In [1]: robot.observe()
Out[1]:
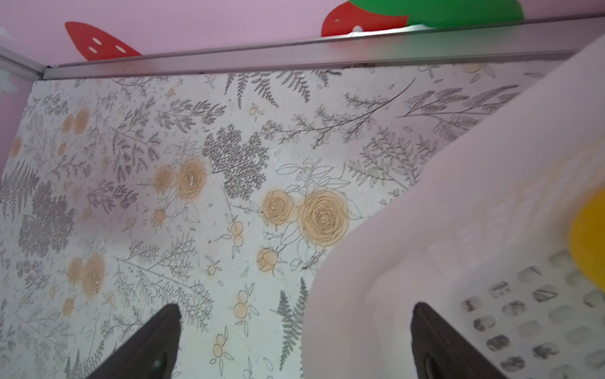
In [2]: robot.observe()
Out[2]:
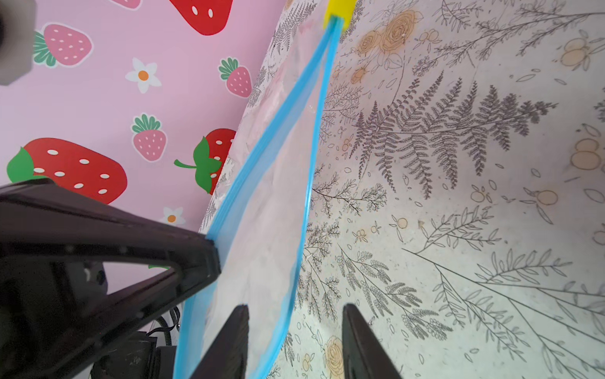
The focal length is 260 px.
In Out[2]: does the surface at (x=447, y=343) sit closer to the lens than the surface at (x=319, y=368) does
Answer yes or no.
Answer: yes
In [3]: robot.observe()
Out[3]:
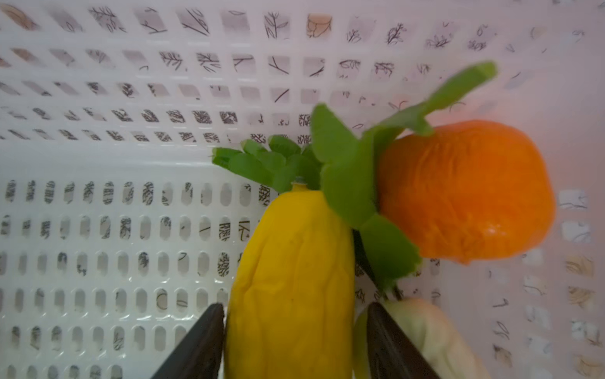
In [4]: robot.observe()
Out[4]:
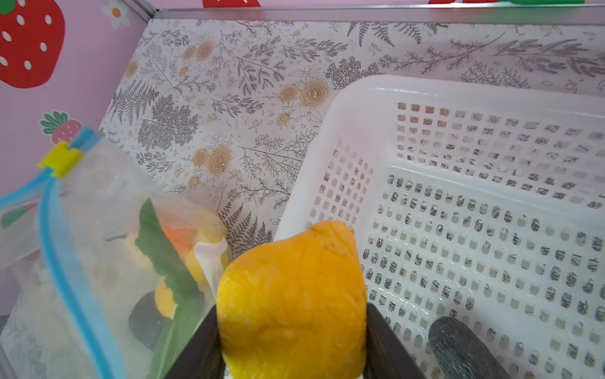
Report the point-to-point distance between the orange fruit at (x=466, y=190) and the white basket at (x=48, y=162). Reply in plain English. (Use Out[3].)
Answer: 7.3 in or so.
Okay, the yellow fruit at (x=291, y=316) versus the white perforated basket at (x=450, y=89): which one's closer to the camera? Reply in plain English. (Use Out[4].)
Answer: The yellow fruit is closer to the camera.
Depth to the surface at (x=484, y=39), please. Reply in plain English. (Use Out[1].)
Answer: About 7.1 in.
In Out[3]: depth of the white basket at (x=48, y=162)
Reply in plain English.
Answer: Looks like 5.0 in.
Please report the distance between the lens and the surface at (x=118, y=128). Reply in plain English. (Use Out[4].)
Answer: 20.9 in from the camera.
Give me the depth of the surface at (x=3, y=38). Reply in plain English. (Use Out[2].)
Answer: I'd estimate 3.5 in.
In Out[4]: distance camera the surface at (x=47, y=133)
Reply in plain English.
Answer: About 21.3 in from the camera.
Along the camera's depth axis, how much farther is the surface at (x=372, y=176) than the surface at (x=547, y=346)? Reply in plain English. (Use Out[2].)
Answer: Roughly 4.4 in.
